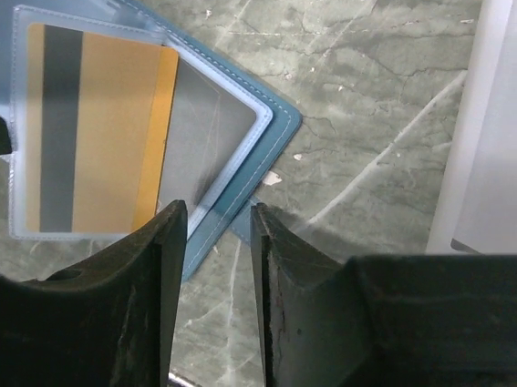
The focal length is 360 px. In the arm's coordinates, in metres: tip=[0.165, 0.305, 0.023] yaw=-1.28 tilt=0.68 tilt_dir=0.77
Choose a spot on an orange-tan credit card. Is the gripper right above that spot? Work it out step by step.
Orange-tan credit card: at (107, 127)
Spot straight below the gripper: (233, 197)
Gap right in the image: about -0.047 m
Gap up in the image: about 0.033 m
Image right, in the arm's axes = (cos(yaw), sin(yaw)) = (cos(-1.28), sin(-1.28)) = (0.287, -0.958)
Image up, in the arm's axes = (-sin(yaw), cos(yaw)) = (0.958, 0.287)
Move = gap right * image right + gap up * image up = -0.047 * (0.287, -0.958) + 0.033 * (0.958, 0.287) = (0.018, 0.054) m
Target = tip + move = (0.165, 0.305) + (0.018, 0.054) = (0.183, 0.359) m
Length of the move = sqrt(0.018^2 + 0.054^2) = 0.057 m
Lined up (within 0.02 m)? 0.057 >= 0.02, so no
